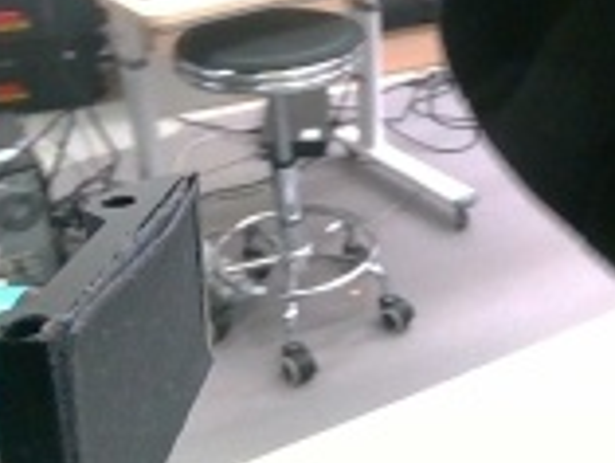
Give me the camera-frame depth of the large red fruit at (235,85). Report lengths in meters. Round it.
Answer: I can't tell, because I don't see any large red fruit.
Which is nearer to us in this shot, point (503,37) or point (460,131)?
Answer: Point (503,37).
